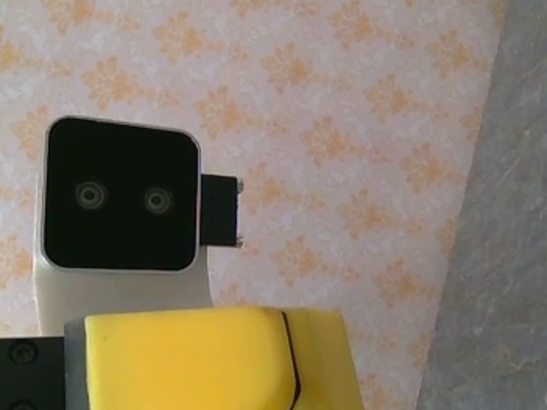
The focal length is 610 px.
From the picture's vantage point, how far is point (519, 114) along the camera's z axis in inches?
21.97

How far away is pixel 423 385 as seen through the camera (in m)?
0.630

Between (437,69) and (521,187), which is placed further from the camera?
(437,69)

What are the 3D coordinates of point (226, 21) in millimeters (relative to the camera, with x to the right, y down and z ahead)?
(-51, -208, 721)

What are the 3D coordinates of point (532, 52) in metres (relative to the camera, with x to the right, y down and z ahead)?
(0.243, -0.144, 0.562)

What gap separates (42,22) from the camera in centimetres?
71.2

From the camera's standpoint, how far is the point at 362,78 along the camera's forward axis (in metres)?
0.727

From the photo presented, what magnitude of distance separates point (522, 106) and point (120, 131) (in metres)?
0.470

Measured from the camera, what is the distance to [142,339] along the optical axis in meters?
0.098

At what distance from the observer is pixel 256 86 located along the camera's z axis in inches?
28.33

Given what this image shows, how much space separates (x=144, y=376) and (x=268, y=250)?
61.6 centimetres

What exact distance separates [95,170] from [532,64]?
49.6 cm

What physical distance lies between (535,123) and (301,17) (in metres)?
0.319

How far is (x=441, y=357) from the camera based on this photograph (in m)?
0.599

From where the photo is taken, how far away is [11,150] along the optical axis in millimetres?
703

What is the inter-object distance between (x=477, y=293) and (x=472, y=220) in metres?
0.089

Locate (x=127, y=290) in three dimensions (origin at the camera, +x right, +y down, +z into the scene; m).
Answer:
(-0.041, 0.024, 0.175)

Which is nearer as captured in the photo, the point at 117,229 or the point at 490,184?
the point at 117,229

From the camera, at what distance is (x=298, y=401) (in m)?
0.088

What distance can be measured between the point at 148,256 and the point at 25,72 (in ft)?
1.973

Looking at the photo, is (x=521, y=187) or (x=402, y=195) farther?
(x=402, y=195)

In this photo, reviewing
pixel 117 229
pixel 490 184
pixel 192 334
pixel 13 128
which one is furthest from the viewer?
pixel 13 128

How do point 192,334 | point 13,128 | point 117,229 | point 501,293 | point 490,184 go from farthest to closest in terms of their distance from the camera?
1. point 13,128
2. point 490,184
3. point 501,293
4. point 117,229
5. point 192,334
